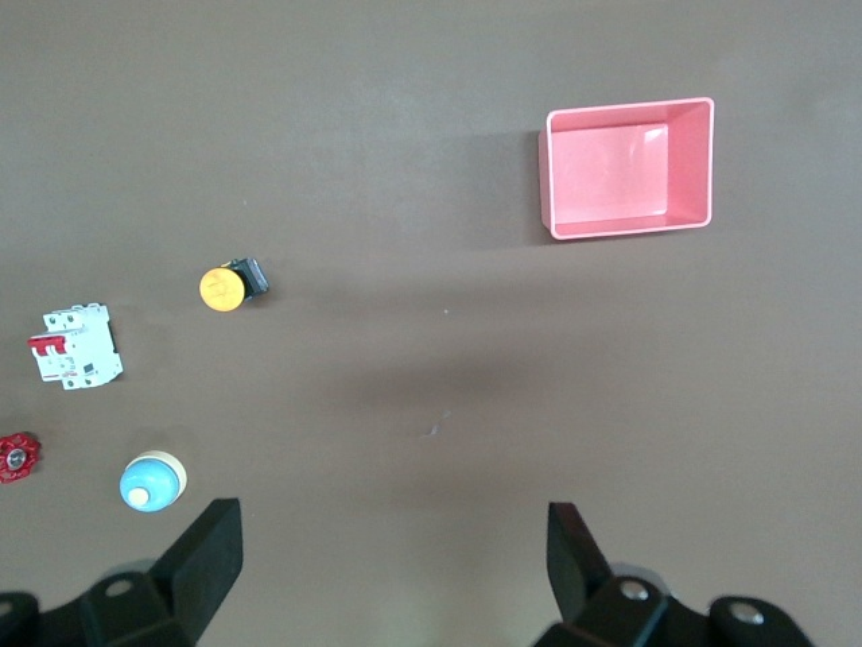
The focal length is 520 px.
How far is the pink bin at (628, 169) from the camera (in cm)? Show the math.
Actual size ≈ 11.6 cm
Edge pixels: (622, 105), (633, 233)
Size in the image = √((633 − 622)² + (233 − 105)²) = 128 px
Distance = focal length × actual size ÷ size in the image = 520 × 11.6 ÷ 128 = 47.1 cm
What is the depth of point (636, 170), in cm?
51.9
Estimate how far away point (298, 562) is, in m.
0.610
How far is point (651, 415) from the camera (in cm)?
57.8
